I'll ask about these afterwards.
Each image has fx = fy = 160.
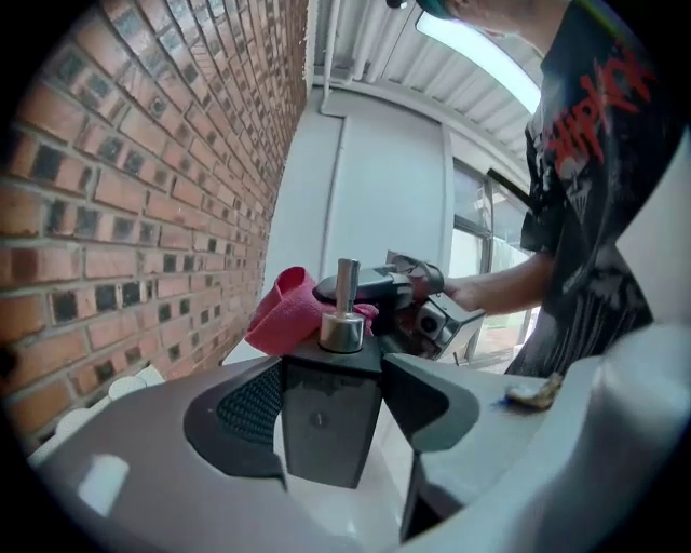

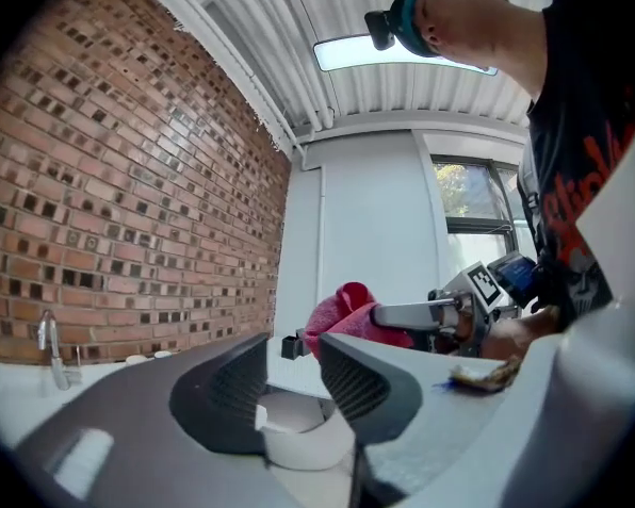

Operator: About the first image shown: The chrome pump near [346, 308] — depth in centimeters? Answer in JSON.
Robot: {"result_cm": 9.5}
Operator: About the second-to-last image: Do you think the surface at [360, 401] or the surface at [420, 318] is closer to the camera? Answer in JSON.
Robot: {"result": "surface at [360, 401]"}
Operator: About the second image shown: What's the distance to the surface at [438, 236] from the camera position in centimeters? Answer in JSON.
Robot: {"result_cm": 104.8}
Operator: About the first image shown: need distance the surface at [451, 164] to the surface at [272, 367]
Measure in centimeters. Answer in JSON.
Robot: {"result_cm": 184.4}
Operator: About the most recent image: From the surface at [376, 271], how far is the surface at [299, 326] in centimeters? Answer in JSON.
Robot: {"result_cm": 76.1}
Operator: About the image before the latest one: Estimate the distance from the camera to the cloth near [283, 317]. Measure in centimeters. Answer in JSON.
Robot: {"result_cm": 13.2}
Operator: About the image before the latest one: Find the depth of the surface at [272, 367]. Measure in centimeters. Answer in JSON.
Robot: {"result_cm": 7.2}
